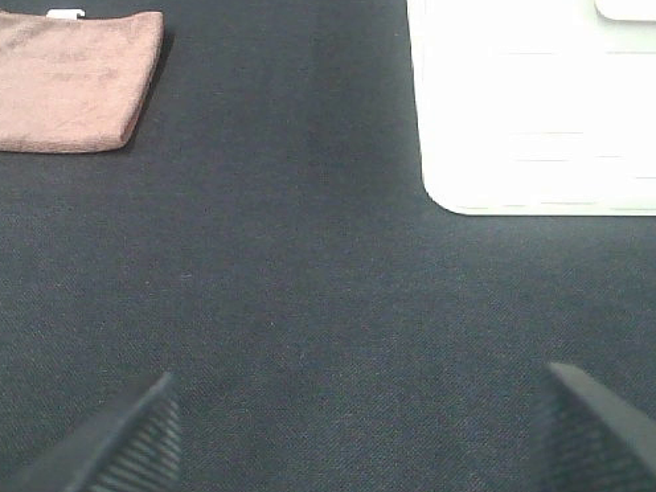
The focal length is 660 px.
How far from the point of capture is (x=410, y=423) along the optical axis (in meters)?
0.369

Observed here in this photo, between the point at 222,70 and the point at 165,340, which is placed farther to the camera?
the point at 222,70

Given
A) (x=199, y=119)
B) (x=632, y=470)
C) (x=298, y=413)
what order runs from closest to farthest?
(x=632, y=470), (x=298, y=413), (x=199, y=119)

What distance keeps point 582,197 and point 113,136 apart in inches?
13.55

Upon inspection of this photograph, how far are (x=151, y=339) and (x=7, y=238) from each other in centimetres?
13.5

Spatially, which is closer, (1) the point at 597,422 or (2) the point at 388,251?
(1) the point at 597,422

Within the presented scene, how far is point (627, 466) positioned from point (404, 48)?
0.552 metres

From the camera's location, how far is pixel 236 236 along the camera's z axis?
45.7 cm

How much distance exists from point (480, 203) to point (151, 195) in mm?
234

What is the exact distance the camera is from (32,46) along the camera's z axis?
23.12 inches

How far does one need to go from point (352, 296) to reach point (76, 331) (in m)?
0.170

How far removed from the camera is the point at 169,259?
1.458 feet

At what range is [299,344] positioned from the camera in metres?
0.402

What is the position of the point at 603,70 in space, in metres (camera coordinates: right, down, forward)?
(0.150, -0.095, 0.357)

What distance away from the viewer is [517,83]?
1.203ft

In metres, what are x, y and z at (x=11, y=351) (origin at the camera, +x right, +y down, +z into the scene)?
(-0.187, 0.062, 0.401)

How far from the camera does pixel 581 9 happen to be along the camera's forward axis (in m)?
0.328

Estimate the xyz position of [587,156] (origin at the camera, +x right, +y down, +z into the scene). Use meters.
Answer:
(0.163, -0.056, 0.412)

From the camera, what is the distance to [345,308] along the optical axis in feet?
1.371

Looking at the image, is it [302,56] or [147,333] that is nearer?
[147,333]

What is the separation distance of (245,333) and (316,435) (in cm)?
7.9

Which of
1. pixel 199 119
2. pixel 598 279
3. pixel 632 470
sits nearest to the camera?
pixel 632 470

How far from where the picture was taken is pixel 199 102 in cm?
54.9
